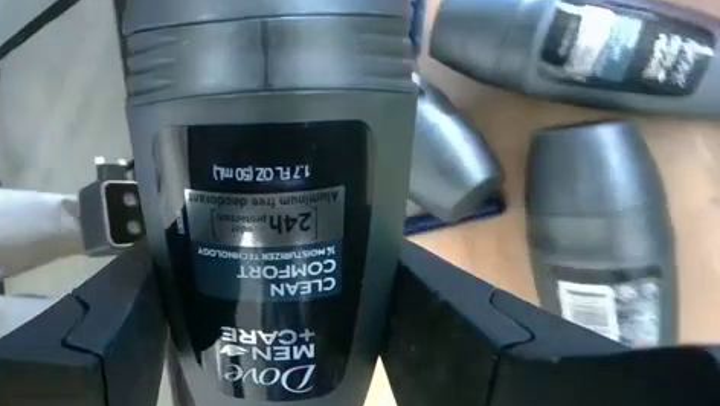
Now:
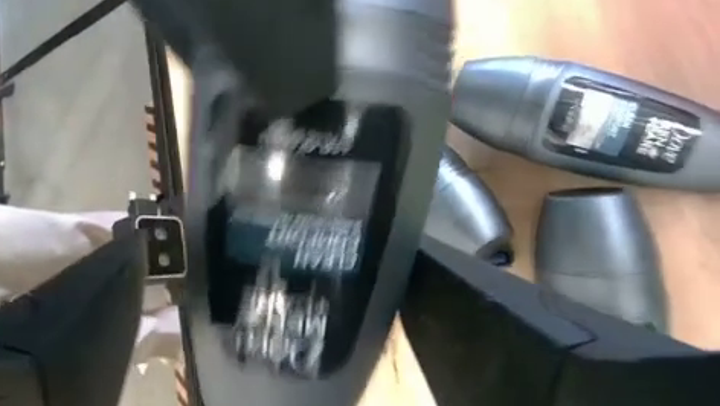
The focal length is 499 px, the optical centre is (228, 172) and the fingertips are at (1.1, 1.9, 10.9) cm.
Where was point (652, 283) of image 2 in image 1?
[657, 220]
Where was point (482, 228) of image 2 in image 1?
[470, 171]
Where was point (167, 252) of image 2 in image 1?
[136, 220]
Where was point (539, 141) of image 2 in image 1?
[532, 70]
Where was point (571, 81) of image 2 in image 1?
[567, 0]
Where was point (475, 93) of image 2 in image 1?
[460, 23]
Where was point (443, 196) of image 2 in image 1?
[426, 139]
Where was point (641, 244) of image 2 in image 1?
[644, 178]
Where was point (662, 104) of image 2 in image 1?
[671, 19]
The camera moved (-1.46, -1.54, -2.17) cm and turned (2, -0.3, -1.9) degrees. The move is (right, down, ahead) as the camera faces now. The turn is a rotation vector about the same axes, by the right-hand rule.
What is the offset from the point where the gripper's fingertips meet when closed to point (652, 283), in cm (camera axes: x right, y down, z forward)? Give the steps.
Match in image 1: (657, 220)
Lens distortion: small
With the camera's turn undone = (657, 220) rotated by (-2, 0.3, 1.9) degrees = (661, 252)
Disparity in y = 252 - 283 = -31 px
Pixels from centre = 252 - 172 = 80 px
Depth = (focal length * move down - pixels from centre * move ahead) / disparity = (499 * (-1.54) - 80 * (-2.17)) / (-31) = (-768.46 - (-173.6)) / (-31) = -594.86 / (-31) = 19.2 cm
Right of the camera ~ 16.6 cm
Down from the camera ~ 4.3 cm
From the fingertips = (right, down, depth) - fingertips = (16.6, 4.3, 19.2) - (1.1, 1.9, 10.9) = (15.5, 2.4, 8.3) cm
Is that point where the fingertips would close? no
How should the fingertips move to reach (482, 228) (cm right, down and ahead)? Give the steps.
Match in image 1: (470, 171)
Lens distortion: small
With the camera's turn undone = (470, 171) rotated by (-2, 0.3, 1.9) degrees = (473, 197)
Disparity in y = 197 - 228 = -31 px
Pixels from centre = 197 - 172 = 25 px
Depth = (focal length * move down - pixels from centre * move ahead) / disparity = (499 * (-1.54) - 25 * (-2.17)) / (-31) = (-768.46 - (-54.25)) / (-31) = -714.21 / (-31) = 23.0 cm
Right of the camera = (x - centre x) * depth / focal length = (482 - 228) * 23.0 / 499 = 11.7 cm
Down from the camera = (y - centre y) * depth / focal length = (228 - 172) * 23.0 / 499 = 2.6 cm
From the fingertips = (right, down, depth) - fingertips = (11.7, 2.6, 23.0) - (1.1, 1.9, 10.9) = (10.6, 0.7, 12.1) cm
Is that point where the fingertips would close? no
